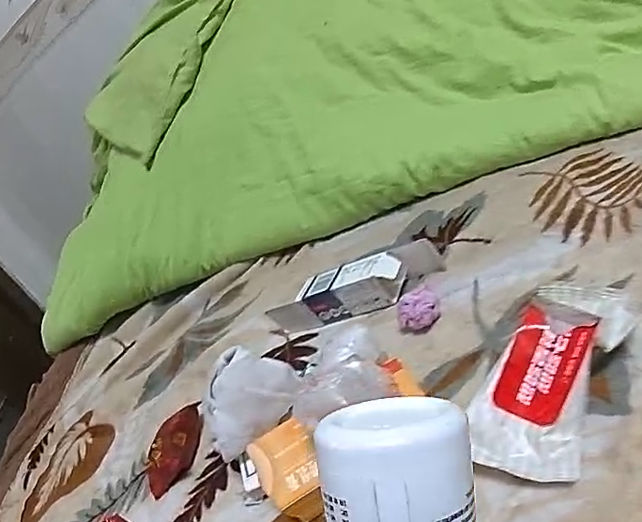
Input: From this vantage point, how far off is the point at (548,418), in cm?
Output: It's about 25.1 centimetres away.
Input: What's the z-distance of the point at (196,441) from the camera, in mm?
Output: Close to 430 millimetres.
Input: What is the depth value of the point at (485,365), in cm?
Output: About 33.4 centimetres.
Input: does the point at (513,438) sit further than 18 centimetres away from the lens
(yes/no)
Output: yes
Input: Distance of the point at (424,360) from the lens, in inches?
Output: 14.6 inches, roughly.
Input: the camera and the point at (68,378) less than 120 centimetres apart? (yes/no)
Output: yes
